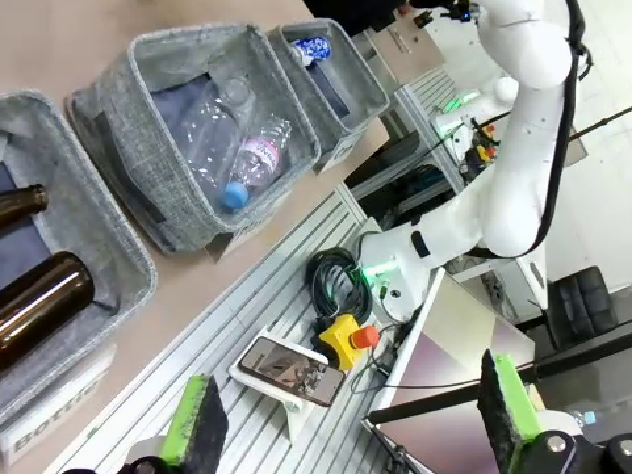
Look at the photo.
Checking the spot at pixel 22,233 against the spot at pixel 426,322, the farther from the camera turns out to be the spot at pixel 426,322.
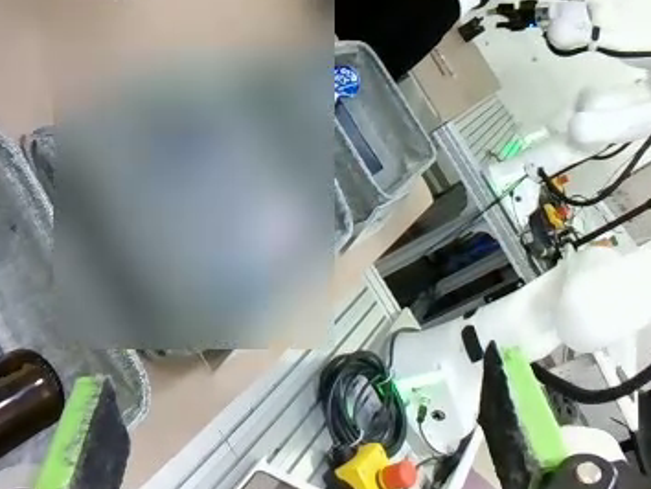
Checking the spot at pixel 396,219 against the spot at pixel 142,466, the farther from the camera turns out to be the spot at pixel 396,219.
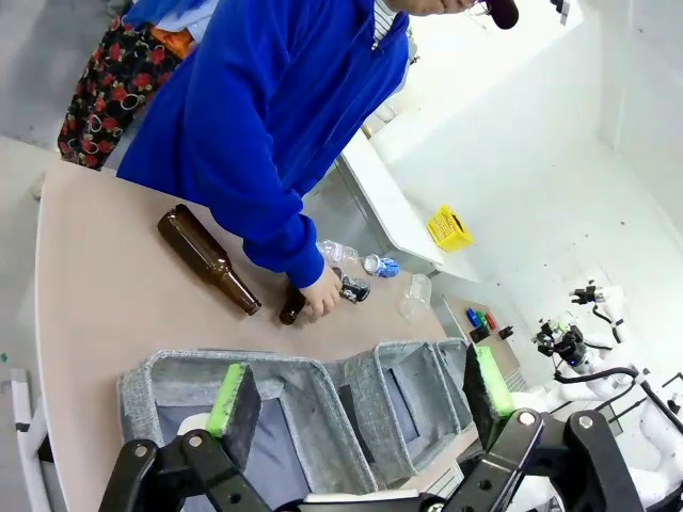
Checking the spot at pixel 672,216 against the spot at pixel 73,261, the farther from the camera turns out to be the spot at pixel 672,216.
